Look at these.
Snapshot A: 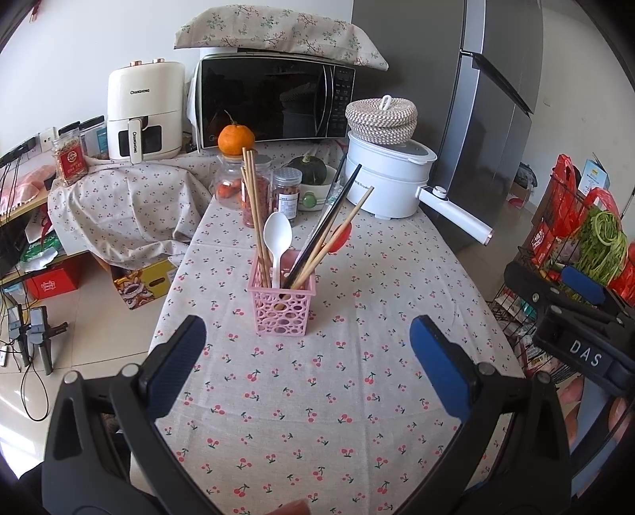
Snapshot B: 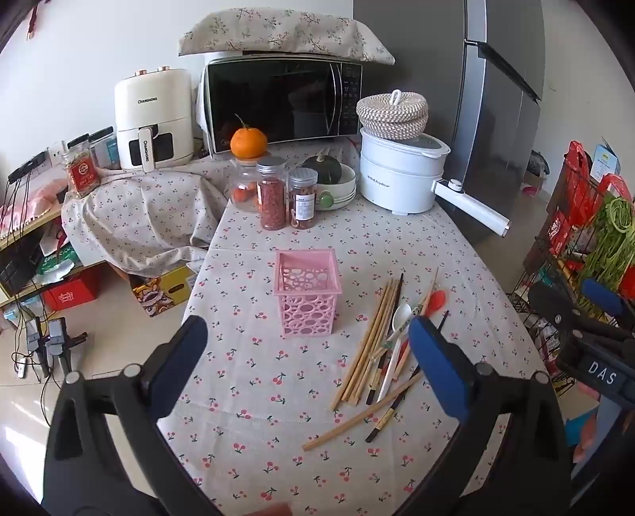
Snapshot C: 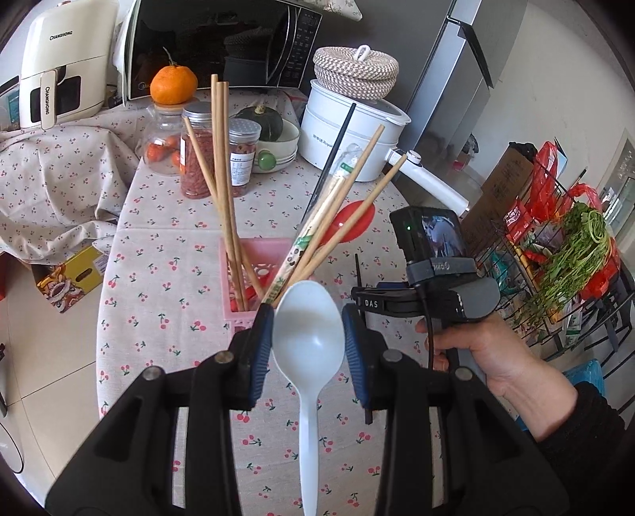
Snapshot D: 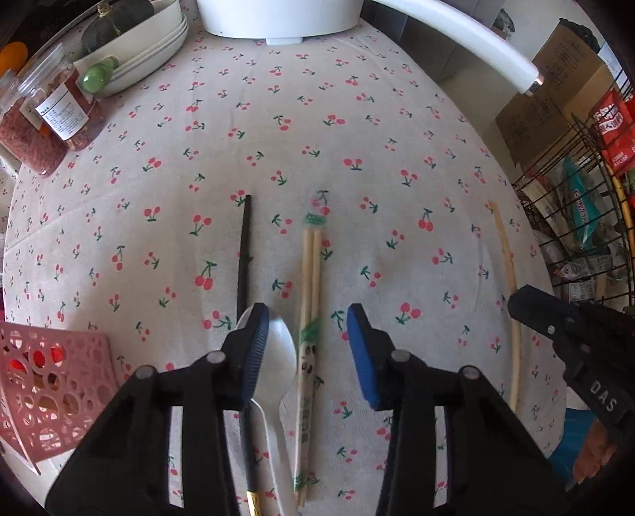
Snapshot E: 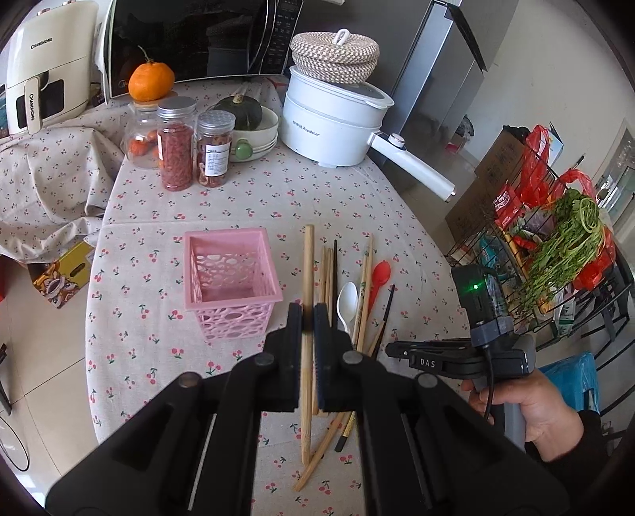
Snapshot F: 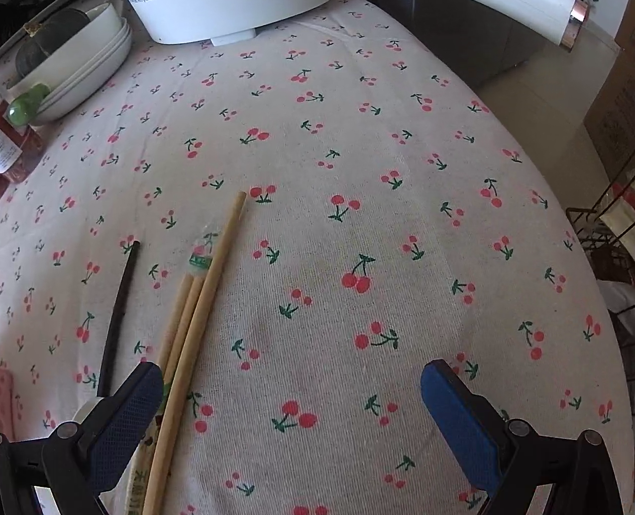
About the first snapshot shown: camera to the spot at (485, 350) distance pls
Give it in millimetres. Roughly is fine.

304

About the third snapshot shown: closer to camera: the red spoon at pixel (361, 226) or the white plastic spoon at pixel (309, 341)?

white plastic spoon

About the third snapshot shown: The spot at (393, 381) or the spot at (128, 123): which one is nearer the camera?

spot at (393, 381)

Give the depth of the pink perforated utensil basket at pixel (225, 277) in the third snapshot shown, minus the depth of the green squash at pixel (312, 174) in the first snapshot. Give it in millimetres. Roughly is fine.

-369

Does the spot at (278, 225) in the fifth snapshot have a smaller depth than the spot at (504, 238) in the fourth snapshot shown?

No

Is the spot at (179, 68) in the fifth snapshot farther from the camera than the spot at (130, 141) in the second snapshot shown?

No

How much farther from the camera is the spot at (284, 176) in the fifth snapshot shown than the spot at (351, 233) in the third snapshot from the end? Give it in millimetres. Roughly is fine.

301

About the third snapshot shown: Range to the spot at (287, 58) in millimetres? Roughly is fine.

475

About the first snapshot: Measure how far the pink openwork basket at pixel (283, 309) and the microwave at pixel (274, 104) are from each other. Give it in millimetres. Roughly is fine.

543

